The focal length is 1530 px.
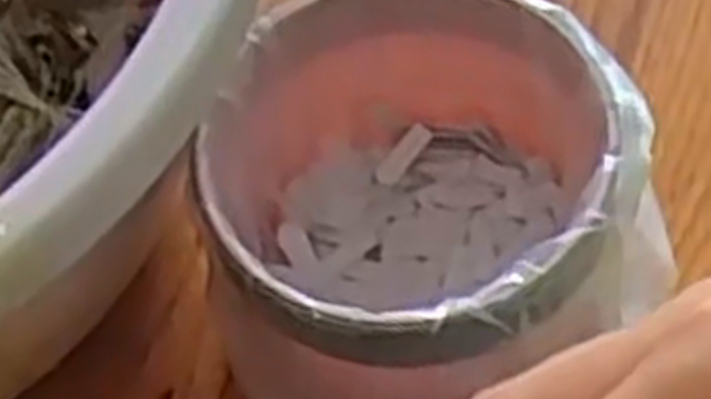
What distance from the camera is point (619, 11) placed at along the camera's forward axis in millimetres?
524

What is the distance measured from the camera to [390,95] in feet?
1.58

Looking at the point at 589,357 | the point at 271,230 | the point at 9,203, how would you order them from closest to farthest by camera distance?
the point at 589,357 < the point at 9,203 < the point at 271,230

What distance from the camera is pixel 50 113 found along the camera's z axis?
18.86 inches

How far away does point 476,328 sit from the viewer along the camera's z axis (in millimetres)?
382

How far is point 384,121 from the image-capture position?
0.49 metres

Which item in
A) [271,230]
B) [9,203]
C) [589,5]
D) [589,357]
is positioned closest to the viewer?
[589,357]

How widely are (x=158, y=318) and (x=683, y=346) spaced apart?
28.5 cm

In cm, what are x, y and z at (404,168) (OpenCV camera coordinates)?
(1.6, -1.0, 49.1)

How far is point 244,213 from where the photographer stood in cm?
45.5

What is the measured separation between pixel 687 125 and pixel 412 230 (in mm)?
101

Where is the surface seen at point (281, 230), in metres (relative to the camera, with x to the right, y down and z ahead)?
(-0.023, 0.010, 0.480)

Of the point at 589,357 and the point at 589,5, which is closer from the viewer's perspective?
the point at 589,357

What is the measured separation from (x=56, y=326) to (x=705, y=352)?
26.1 centimetres

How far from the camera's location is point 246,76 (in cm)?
43.2

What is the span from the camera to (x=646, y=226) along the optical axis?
45.4 cm

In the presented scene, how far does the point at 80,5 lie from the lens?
0.53 m

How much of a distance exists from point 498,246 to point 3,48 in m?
0.17

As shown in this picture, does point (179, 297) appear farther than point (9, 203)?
Yes

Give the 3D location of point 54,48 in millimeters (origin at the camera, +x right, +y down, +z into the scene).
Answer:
(-99, -50, 507)

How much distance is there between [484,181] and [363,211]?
0.131 feet

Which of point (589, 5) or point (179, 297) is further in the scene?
point (589, 5)

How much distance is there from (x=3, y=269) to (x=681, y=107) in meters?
0.25
